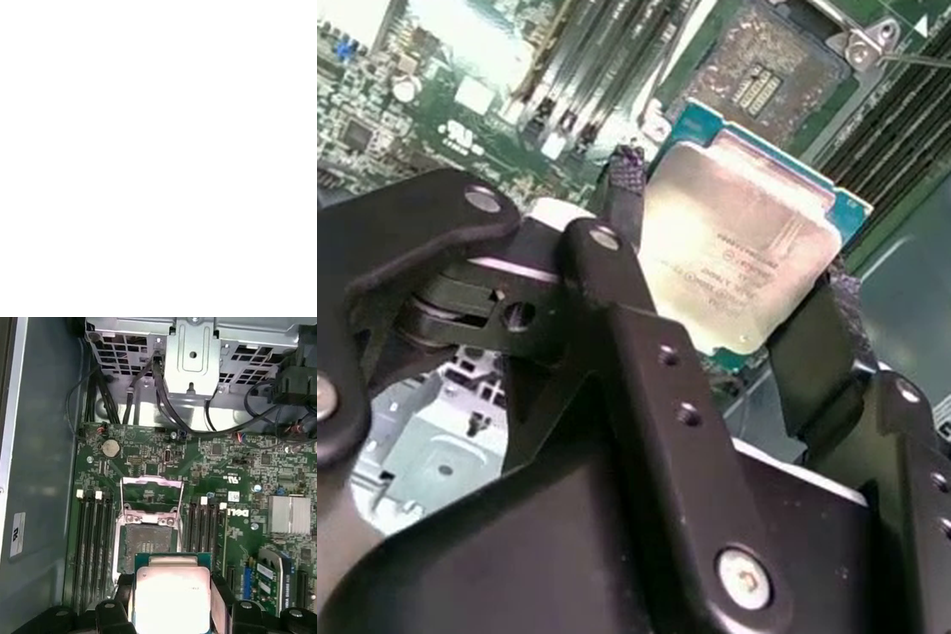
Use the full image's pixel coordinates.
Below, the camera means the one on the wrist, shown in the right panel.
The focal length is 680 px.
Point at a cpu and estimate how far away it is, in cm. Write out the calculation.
Position in the image: (748, 234)
Opposite edges: (645, 185), (807, 293)
Apparent size = √((807 - 645)² + (293 - 185)²) = 195 px
Physical size ≈ 4.3 cm
Depth = focal length · physical size / apparent size = 680 · 4.3 / 195 = 15.0 cm
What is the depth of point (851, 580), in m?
0.079
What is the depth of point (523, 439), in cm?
10.0
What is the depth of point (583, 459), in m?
0.074
